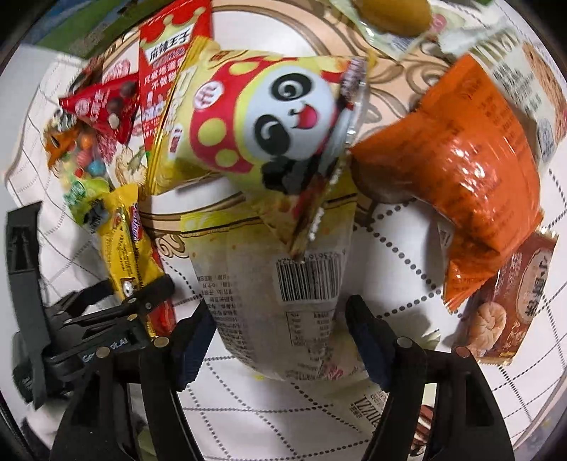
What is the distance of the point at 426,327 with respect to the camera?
88 mm

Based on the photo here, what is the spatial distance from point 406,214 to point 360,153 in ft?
0.109

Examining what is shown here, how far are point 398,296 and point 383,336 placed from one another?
0.027 m

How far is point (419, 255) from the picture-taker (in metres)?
0.082

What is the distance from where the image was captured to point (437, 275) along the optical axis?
3.18 inches

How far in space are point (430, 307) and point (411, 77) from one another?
10.4 cm

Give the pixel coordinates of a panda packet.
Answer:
[269, 117]

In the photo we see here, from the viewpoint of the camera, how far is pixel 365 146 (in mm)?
68

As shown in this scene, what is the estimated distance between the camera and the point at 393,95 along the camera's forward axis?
0.206 feet

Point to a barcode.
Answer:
[284, 291]

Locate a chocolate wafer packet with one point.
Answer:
(368, 407)

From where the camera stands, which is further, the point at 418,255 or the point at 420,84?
the point at 418,255

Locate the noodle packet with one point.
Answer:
(131, 241)

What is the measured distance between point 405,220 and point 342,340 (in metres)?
0.066

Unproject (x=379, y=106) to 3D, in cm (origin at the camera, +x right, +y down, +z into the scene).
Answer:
(3.8, -5.1, 6.7)

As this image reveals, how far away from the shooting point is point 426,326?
0.088 meters

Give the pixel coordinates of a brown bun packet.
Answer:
(510, 298)

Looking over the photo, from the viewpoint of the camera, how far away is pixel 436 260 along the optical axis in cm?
8.0

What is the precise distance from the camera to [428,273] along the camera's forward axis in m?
0.082

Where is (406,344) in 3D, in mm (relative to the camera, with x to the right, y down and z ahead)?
(45, 37, 63)

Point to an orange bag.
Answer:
[457,170]

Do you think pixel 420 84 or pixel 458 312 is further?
pixel 458 312
